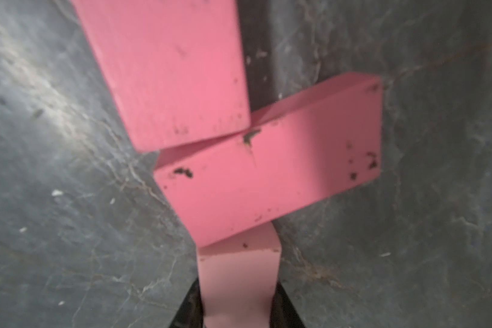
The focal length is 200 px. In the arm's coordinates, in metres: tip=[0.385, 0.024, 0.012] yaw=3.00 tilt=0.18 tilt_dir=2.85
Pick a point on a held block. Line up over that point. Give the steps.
Held block: pixel (238, 276)
Where the gripper would land: (240, 291)
Gap right in the picture ≈ -0.004 m
Gap up in the picture ≈ 0.026 m
Picture right, in the arm's axes = (cos(yaw), sin(yaw)) = (cos(3.00), sin(3.00)) = (-0.990, 0.141)
Picture up, in the arm's axes = (-sin(yaw), cos(yaw)) = (-0.141, -0.990)
Move = gap right × picture right + gap up × picture up = -0.004 × (-0.990, 0.141) + 0.026 × (-0.141, -0.990) = (0.000, -0.026) m
New position = tip + move = (0.385, 0.024) + (0.000, -0.026) = (0.385, -0.002) m
Length of the move = √(0.000² + (-0.026)²) = 0.026 m
Lined up already (within 0.02 m)? 0.026 ≥ 0.02, so no
